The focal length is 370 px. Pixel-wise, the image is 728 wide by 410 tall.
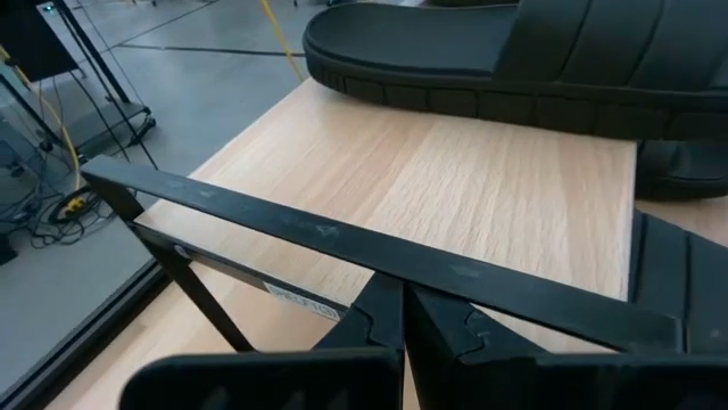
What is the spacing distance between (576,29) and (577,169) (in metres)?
0.056

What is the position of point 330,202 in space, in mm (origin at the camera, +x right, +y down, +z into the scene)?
(-16, -3, 159)

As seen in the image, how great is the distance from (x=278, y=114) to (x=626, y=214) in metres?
0.182

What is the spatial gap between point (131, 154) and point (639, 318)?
2.797 meters

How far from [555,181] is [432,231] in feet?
0.180

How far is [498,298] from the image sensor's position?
0.252 feet

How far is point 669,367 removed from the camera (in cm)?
3.5

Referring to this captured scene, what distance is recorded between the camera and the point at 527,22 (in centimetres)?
15.1

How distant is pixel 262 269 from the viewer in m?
0.133

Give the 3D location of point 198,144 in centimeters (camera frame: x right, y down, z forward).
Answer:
(-105.9, -40.9, 230.6)

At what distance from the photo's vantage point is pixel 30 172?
7.490ft

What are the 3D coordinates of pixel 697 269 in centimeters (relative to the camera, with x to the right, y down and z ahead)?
(18.9, 3.4, 20.8)

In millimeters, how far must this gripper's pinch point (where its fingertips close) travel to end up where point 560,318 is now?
47

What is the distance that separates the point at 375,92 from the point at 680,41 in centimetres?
12.7

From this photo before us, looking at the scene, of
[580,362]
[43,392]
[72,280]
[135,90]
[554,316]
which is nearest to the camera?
[580,362]

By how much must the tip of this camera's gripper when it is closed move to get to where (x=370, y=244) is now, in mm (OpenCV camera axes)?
(-9, -10, -14)

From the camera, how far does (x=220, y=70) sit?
10.327 ft

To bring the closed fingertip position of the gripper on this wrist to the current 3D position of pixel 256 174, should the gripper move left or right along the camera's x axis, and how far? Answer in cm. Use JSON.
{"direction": "left", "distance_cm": 6.5}

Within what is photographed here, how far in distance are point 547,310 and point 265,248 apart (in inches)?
3.90

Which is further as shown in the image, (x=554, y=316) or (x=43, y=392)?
(x=43, y=392)

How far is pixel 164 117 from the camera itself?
2.654 metres

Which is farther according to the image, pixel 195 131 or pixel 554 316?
pixel 195 131

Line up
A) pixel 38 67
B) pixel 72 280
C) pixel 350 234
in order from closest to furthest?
pixel 350 234 < pixel 72 280 < pixel 38 67

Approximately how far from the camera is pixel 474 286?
8.0cm

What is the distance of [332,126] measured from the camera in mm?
202

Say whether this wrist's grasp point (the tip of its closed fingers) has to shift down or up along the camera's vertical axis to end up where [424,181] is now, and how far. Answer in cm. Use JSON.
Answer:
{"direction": "up", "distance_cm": 3.1}

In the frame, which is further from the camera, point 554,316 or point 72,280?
point 72,280
